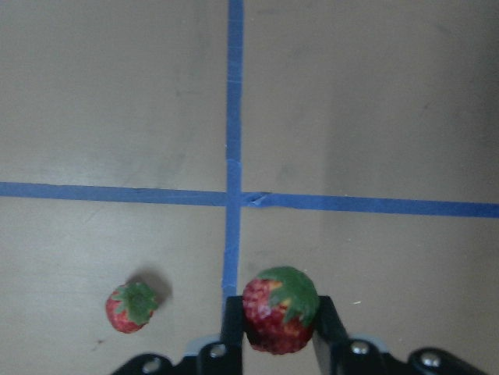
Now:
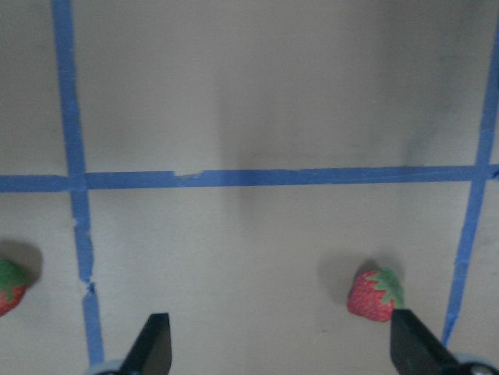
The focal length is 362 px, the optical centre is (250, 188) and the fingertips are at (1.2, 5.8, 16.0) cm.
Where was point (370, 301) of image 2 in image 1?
[108, 309]
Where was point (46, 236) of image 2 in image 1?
out of view
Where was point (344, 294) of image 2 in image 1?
[104, 304]
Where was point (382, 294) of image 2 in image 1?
[116, 304]
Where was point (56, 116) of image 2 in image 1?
out of view
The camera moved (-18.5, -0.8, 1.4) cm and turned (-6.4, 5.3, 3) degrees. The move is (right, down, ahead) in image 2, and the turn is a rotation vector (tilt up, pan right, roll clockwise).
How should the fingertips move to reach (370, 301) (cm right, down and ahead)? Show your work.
Match in image 1: (108, 309)
Lens distortion: small
With the camera's turn undone = (108, 309) rotated by (6.4, -5.3, -3) degrees = (79, 277)
Parallax in x = 79 - 370 = -291 px
Pixels from centre = 79 - 250 = -171 px
Depth = (focal length · move right - pixels from centre · move ahead) / parallax = (362 · (-18.5) - (-171) · 1.4) / (-291) = (-6697 - (-239.4)) / (-291) = -6457.6 / (-291) = 22.2 cm
Right of the camera = (x - centre x) · depth / focal length = (370 - 250) · 22.2 / 362 = 7.4 cm
Down from the camera = (y - centre y) · depth / focal length = (301 - 188) · 22.2 / 362 = 6.9 cm
From the fingertips = (right, down, depth) - fingertips = (7.4, 6.9, 22.2) - (1.2, 5.8, 16.0) = (6.2, 1.1, 6.2) cm
Between the fingers? no
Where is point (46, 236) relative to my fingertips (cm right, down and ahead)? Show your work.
Match in image 1: out of view, so can't triangulate
Estimated depth ≈ 21.1 cm
Right of the camera = (x - centre x) · depth / focal length = (46 - 250) · 21.1 / 362 = -11.9 cm
Down from the camera = (y - centre y) · depth / focal length = (236 - 188) · 21.1 / 362 = 2.8 cm
From the fingertips = (right, down, depth) - fingertips = (-11.9, 2.8, 21.1) - (1.2, 5.8, 16.0) = (-13.1, -3.0, 5.1) cm
Between the fingers? no
